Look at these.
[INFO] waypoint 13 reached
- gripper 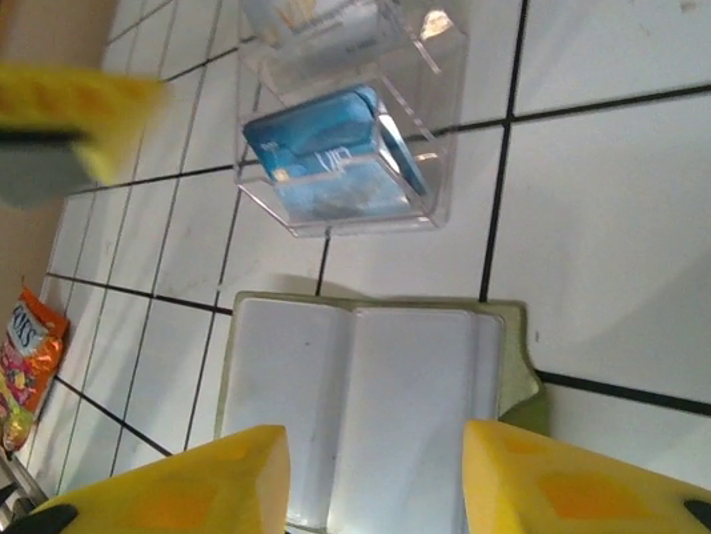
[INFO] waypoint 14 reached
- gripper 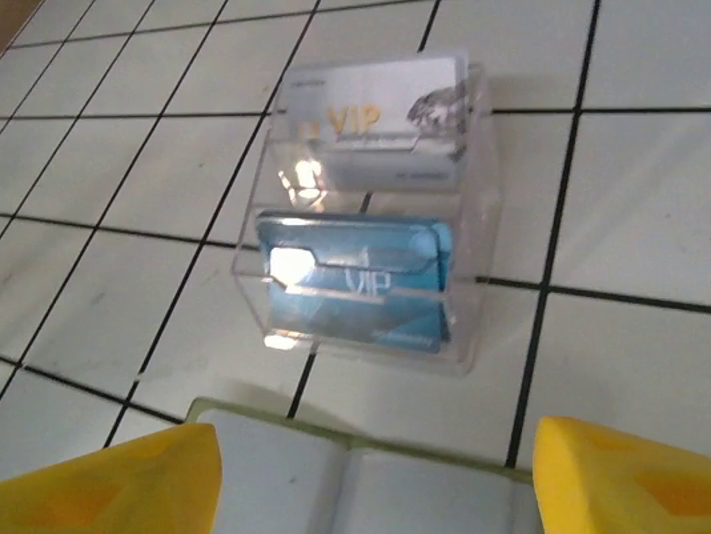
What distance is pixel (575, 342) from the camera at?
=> 21.3 cm
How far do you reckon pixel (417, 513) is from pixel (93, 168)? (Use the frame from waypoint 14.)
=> 34.4 cm
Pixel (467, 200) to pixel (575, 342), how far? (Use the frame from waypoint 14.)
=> 7.3 cm
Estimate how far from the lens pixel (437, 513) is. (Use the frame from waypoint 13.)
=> 19.2 cm
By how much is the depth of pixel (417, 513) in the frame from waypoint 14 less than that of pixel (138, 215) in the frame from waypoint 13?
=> 27.7 cm
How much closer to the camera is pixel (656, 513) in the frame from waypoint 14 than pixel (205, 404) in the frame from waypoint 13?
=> 27.1 cm
